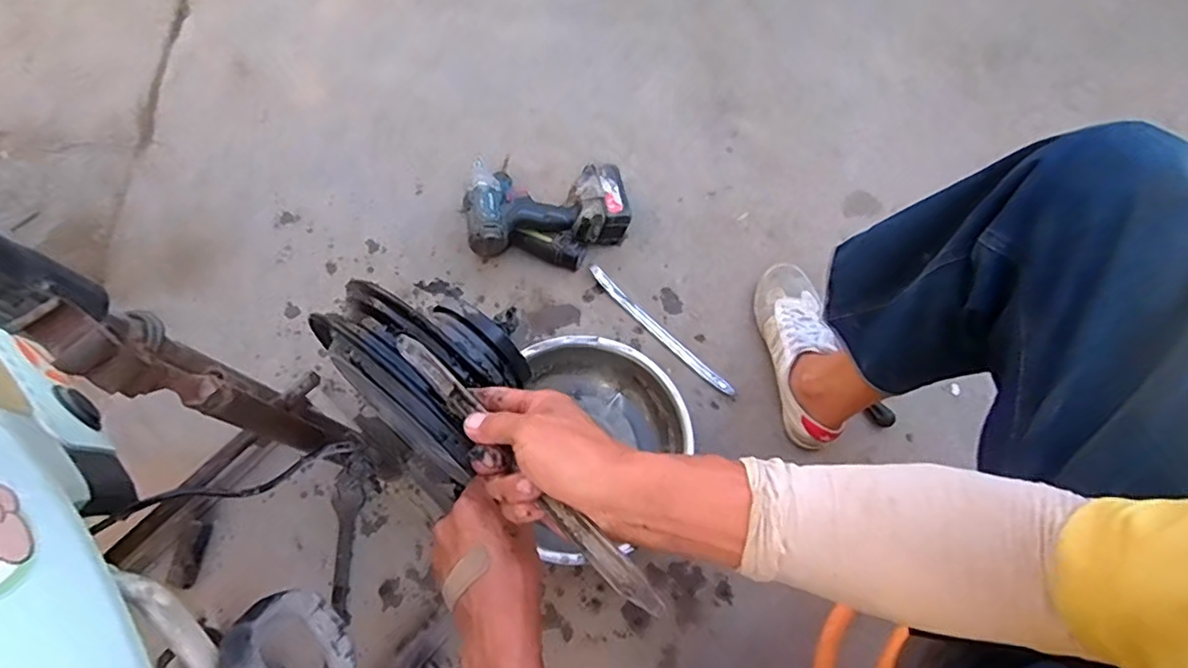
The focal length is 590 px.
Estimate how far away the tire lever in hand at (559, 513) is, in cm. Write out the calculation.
Edges: (397, 338), (661, 616)
True span ~ 26.6 cm
Apparent span = sqrt((661 - 397)**2 + (616 - 338)**2) = 383 px
Depth = focal length * true span / apparent span = 590 * 26.6 / 383 = 41.0 cm
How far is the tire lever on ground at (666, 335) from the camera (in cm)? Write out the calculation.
Edges: (588, 268), (732, 397)
True span ~ 29.7 cm
Apparent span = sqrt((732 - 588)**2 + (397 - 268)**2) = 193 px
Depth = focal length * true span / apparent span = 590 * 29.7 / 193 = 90.8 cm
